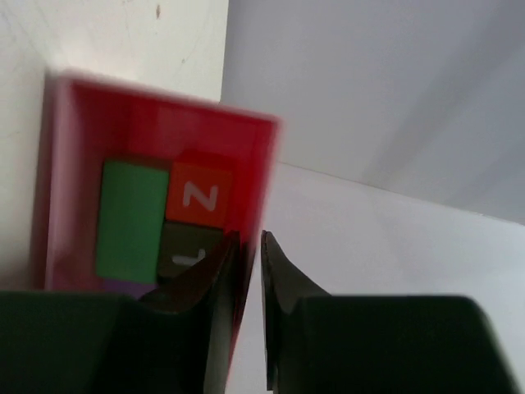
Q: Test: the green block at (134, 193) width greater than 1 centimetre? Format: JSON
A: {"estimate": true}
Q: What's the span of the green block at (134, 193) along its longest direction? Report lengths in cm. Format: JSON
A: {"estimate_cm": 5.3}
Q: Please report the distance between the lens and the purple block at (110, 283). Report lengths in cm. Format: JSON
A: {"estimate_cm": 15.0}
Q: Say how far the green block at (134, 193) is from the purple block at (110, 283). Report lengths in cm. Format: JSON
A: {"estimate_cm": 4.6}
